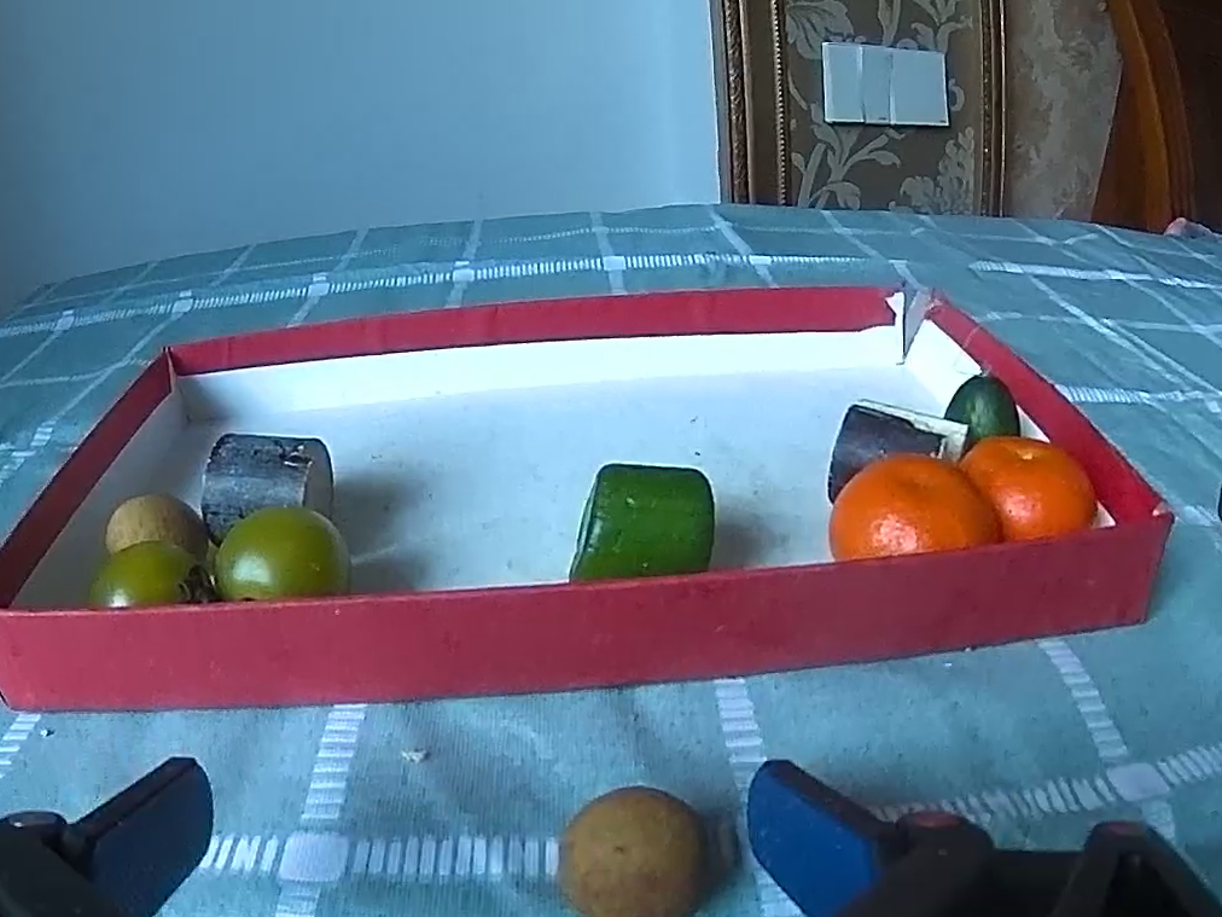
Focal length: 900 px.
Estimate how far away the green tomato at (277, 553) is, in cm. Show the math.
Actual size ≈ 3.3 cm
Edges: (216, 553), (348, 553)
Size in pixels = 348 - 216 = 132 px
Distance = focal length * actual size / size in pixels = 900 * 3.3 / 132 = 22.5 cm
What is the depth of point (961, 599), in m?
0.191
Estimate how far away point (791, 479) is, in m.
0.283
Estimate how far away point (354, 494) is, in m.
0.295
